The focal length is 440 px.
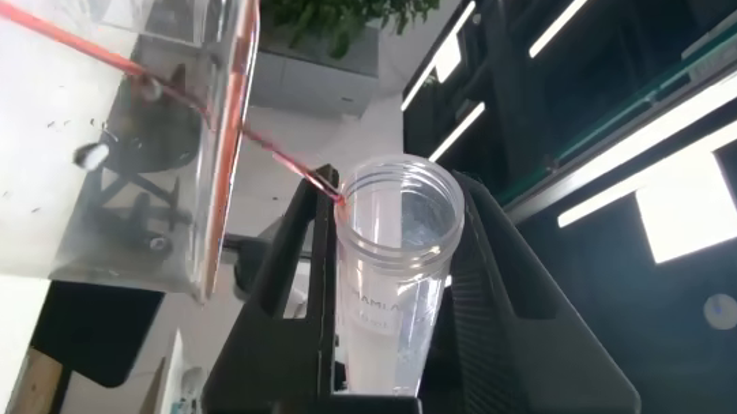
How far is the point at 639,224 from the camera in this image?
3.257 m

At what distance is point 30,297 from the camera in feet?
0.814

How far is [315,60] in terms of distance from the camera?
323.5 cm

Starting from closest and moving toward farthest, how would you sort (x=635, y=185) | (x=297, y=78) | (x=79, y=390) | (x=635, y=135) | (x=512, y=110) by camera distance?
(x=79, y=390) < (x=635, y=135) < (x=635, y=185) < (x=297, y=78) < (x=512, y=110)

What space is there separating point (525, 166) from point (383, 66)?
61.70 inches

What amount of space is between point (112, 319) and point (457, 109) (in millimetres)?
5097

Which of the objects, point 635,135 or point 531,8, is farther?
point 531,8

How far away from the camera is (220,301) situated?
293.3cm

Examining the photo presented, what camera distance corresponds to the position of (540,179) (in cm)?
366.8

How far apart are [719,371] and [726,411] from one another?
0.742 feet

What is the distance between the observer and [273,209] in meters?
1.956

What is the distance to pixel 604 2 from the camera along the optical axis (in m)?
3.558

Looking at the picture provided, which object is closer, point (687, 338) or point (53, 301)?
point (53, 301)

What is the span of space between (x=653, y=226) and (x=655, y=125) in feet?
2.147

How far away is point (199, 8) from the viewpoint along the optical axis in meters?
0.259

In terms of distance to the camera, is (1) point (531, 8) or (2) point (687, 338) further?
(1) point (531, 8)

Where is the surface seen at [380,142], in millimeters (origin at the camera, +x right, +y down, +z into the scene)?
(105, -565, 3875)

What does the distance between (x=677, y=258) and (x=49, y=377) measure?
364.1cm

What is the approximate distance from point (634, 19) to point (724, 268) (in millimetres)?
1916

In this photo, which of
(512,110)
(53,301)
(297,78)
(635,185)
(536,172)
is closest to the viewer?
(53,301)

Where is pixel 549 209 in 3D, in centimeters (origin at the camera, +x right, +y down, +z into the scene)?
(163.5, 1.8, 403.4)

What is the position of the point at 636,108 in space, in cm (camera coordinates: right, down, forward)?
(169.9, -62.6, 282.4)

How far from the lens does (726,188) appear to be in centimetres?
249.0
